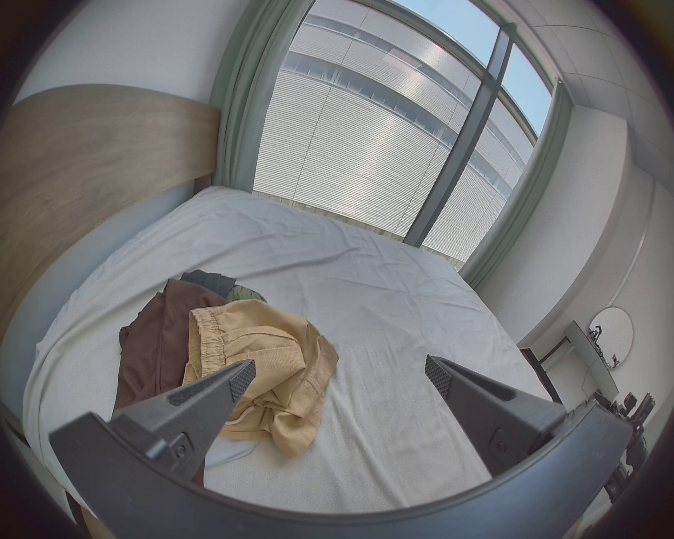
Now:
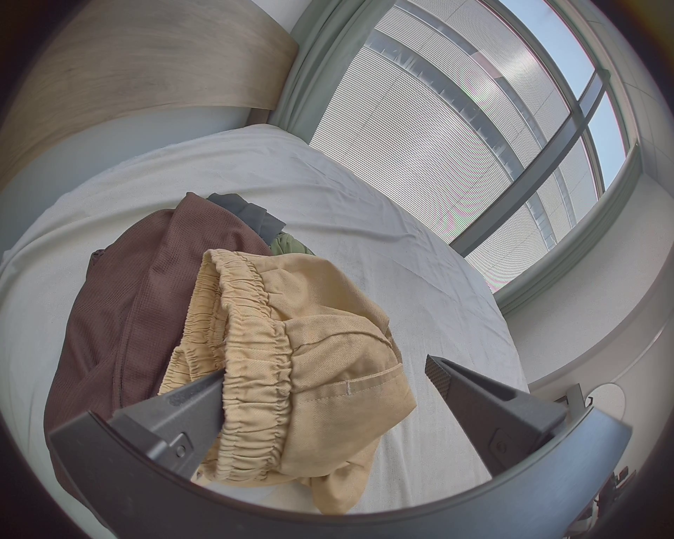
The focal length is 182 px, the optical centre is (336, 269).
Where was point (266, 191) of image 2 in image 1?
[220, 255]
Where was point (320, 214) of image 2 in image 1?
[265, 260]
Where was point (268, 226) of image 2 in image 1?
[223, 285]
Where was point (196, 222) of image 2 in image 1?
[179, 297]
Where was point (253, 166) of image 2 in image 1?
[207, 236]
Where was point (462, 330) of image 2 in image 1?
[411, 314]
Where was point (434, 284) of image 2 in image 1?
[377, 284]
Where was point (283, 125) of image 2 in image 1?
[226, 182]
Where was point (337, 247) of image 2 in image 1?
[281, 282]
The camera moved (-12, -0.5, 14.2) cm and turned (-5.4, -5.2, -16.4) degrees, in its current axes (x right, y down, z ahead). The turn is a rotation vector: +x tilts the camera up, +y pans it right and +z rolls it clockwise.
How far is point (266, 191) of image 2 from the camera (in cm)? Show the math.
Same point in image 1: (220, 255)
Lens distortion: too large to triangulate
Estimated depth ≈ 39.8 cm
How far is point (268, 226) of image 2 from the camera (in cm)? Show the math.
Same point in image 1: (223, 285)
Lens distortion: too large to triangulate
Estimated depth ≈ 26.4 cm
